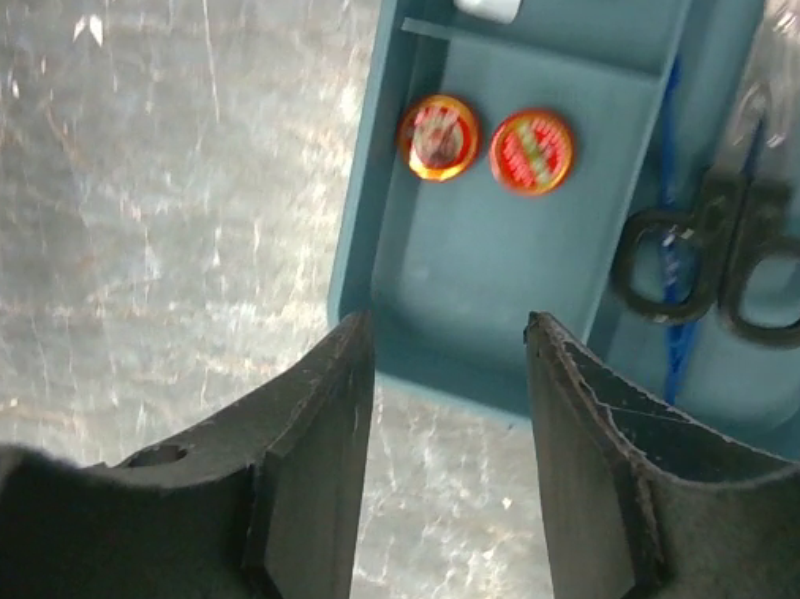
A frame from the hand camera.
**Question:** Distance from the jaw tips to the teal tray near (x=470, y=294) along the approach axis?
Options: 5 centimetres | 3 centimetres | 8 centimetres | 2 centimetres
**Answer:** 5 centimetres

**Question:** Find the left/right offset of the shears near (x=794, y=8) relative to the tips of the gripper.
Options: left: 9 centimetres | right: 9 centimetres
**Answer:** right: 9 centimetres

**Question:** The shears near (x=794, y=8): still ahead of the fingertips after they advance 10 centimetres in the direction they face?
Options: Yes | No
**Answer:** No

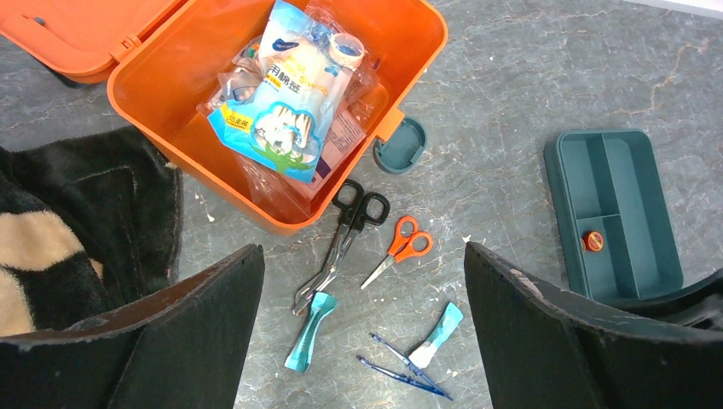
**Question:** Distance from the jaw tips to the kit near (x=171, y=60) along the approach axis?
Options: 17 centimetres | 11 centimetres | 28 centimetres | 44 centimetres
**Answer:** 17 centimetres

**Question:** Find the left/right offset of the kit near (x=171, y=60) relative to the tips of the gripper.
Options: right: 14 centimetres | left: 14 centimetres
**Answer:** left: 14 centimetres

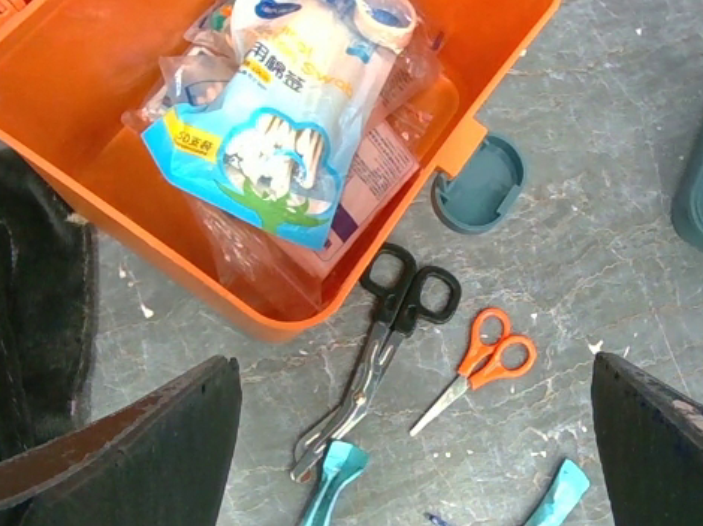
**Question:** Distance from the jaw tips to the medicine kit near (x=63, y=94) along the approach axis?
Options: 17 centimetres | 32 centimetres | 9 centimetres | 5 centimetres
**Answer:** 17 centimetres

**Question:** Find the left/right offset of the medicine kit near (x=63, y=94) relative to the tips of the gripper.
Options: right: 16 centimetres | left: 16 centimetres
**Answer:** left: 16 centimetres

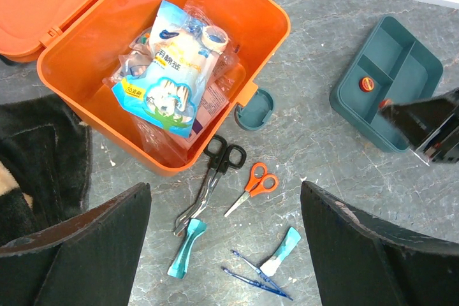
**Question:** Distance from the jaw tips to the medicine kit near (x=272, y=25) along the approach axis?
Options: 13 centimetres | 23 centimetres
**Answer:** 23 centimetres

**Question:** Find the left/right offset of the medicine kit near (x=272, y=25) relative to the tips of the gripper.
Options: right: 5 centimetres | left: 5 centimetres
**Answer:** right: 5 centimetres

